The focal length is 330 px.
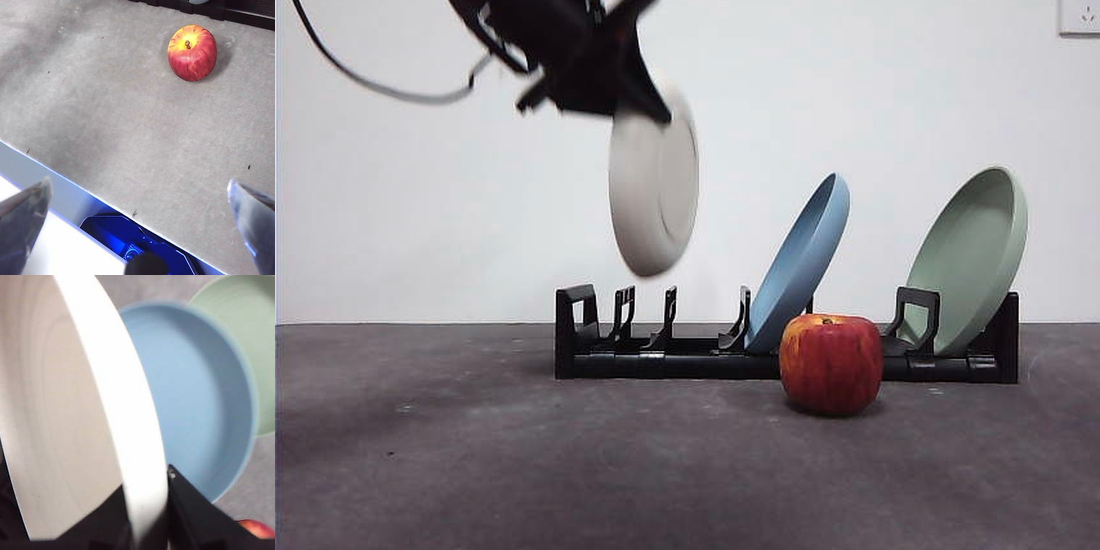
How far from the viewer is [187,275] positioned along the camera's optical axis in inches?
25.86

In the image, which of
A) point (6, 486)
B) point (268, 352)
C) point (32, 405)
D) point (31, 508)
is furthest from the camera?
point (268, 352)

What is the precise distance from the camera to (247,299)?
383 mm

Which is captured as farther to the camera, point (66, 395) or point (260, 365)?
point (260, 365)

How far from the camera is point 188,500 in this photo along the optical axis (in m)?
0.099

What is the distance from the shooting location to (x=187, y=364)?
294 millimetres

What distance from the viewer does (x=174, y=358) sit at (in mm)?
300

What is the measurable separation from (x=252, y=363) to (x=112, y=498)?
341 mm

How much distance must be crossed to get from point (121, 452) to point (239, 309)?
0.355m

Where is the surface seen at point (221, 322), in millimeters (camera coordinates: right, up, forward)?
(103, 111, 399)

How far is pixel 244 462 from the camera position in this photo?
0.260m

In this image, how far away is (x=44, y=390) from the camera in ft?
0.679

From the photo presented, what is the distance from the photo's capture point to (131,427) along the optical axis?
89mm

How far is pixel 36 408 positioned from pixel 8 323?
0.185 feet

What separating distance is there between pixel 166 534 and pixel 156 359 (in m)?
0.224

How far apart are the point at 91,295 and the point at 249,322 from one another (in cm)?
33.6

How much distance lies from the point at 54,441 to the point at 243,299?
0.288m

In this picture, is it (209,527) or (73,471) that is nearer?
(209,527)

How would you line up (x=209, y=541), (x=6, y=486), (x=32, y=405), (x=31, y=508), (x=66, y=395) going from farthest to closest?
(x=6, y=486) → (x=31, y=508) → (x=32, y=405) → (x=66, y=395) → (x=209, y=541)

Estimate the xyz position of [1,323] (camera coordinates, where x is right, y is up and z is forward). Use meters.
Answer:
(-0.083, 0.054, 0.208)

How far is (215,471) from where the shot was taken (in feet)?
0.934

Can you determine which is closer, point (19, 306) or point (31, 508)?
point (19, 306)

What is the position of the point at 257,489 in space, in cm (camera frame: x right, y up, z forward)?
(14.9, -9.7, 40.7)
